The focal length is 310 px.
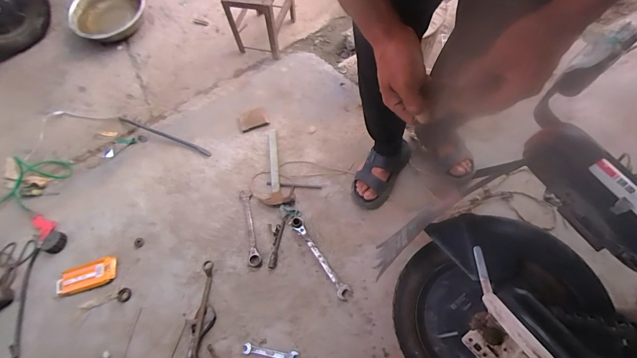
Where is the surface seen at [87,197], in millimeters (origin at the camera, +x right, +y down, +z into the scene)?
(-877, 70, 1180)

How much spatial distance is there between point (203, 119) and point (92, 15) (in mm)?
976

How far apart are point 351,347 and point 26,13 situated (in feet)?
7.299

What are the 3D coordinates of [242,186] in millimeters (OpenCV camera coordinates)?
(-268, 26, 1102)

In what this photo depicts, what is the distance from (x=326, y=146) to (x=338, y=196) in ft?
0.741

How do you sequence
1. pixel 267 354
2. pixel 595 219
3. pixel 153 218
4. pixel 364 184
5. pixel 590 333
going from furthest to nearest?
1. pixel 153 218
2. pixel 364 184
3. pixel 267 354
4. pixel 595 219
5. pixel 590 333

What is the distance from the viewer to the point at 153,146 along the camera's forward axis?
1294mm

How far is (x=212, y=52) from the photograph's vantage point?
1.548m

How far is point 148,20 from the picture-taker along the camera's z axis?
1.678 meters

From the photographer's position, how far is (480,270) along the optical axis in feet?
1.987

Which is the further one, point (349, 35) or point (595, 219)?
point (349, 35)

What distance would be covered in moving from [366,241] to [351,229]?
57 mm

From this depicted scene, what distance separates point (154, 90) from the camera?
147.9 centimetres

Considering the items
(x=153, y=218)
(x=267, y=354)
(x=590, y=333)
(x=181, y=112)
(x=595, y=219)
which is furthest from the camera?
(x=181, y=112)

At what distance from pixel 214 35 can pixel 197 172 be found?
0.834 metres

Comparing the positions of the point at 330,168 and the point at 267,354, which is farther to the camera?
the point at 330,168

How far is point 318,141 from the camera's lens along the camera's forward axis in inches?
46.51

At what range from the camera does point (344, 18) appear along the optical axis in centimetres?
158.6

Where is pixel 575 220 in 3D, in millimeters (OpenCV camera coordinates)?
(533, 87, 646)

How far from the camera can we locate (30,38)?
163.9 centimetres

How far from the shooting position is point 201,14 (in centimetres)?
167.4

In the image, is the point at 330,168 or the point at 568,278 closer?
the point at 568,278

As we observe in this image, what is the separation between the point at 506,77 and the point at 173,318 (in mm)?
981
